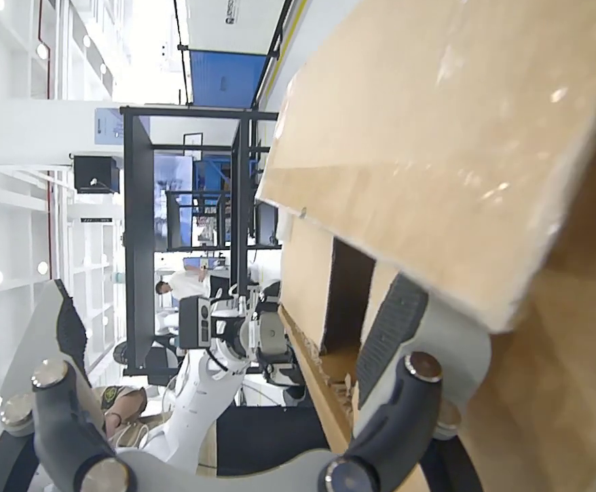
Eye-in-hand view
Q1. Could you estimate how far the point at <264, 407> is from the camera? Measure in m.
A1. 0.915 metres

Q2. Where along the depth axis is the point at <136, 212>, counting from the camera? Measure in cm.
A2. 93.9 centimetres

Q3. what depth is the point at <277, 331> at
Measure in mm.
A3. 418 millimetres

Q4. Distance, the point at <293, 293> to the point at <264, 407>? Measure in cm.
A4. 70.1 centimetres

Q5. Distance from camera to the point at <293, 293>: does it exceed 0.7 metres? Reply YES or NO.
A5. NO

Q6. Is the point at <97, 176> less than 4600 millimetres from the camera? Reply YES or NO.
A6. YES

